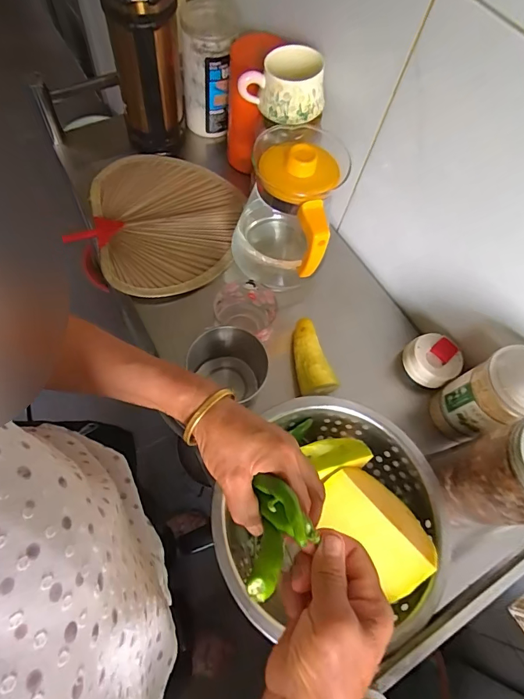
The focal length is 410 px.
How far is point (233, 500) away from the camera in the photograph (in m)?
0.32

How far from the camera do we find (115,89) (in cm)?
73.4

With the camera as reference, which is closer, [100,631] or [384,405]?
[100,631]

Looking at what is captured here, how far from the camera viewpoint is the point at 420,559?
0.44 metres

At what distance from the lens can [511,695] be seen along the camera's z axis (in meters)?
0.95

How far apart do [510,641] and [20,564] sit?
1.10 metres

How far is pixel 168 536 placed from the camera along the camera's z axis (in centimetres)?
121.5

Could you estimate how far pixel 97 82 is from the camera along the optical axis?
2.274 feet

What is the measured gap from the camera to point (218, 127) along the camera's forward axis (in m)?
0.79

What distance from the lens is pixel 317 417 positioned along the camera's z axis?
0.55m

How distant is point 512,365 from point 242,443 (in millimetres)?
401

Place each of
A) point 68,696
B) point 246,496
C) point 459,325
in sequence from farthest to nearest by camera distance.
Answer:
point 459,325 → point 246,496 → point 68,696

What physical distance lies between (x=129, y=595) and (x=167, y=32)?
2.403ft

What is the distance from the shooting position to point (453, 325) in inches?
24.43

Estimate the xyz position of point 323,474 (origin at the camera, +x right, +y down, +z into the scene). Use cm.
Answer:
(7.0, 14.3, 49.2)

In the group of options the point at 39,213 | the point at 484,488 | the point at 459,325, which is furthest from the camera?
the point at 39,213

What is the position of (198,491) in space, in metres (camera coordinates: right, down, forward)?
(-0.185, 0.397, 1.176)

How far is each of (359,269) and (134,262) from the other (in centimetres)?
39.1

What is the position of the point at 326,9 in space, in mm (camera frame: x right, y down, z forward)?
(115, -619, 708)

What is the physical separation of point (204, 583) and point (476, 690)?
2.264 ft

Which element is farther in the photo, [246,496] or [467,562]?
[467,562]

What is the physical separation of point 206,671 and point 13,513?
1.18 meters

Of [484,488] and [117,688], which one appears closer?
[117,688]
